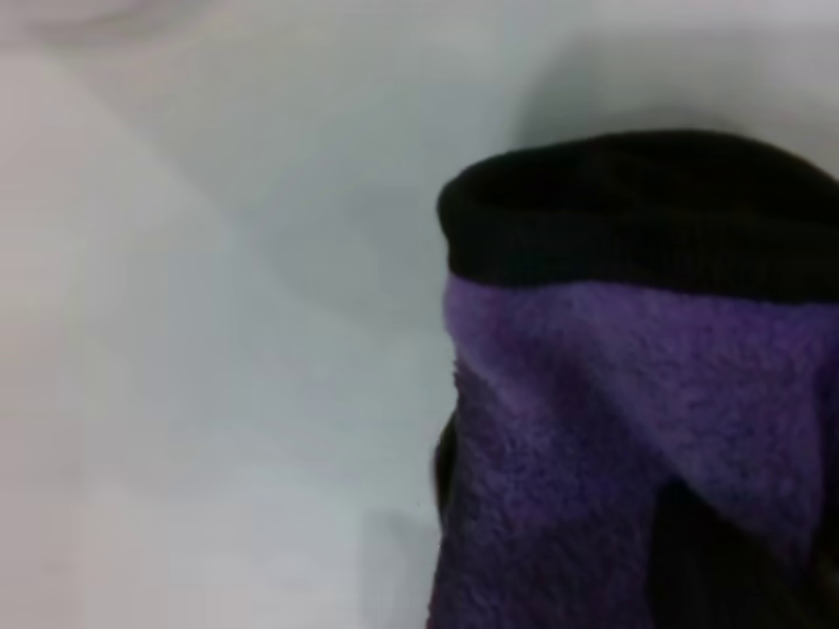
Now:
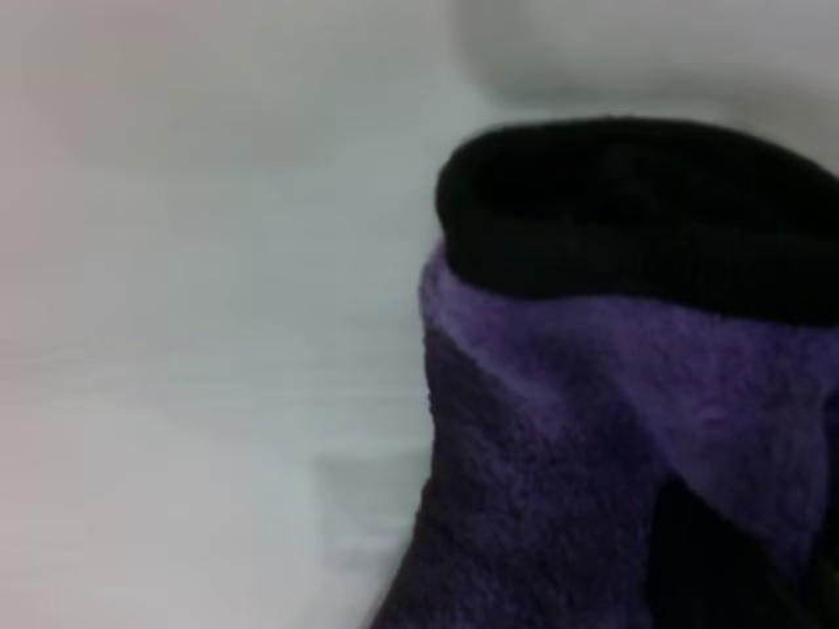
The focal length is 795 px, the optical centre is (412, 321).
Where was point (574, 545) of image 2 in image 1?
moved
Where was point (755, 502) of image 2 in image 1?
moved
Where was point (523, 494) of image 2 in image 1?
moved
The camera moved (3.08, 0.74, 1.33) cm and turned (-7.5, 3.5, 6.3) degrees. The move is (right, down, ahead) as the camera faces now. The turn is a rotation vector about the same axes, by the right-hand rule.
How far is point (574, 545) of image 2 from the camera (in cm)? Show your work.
Match in image 1: it moved, so can't triangulate
Depth by eye ≈ 10.7 cm
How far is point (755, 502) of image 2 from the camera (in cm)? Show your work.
Match in image 1: it moved, so can't triangulate
Depth by eye ≈ 10.5 cm
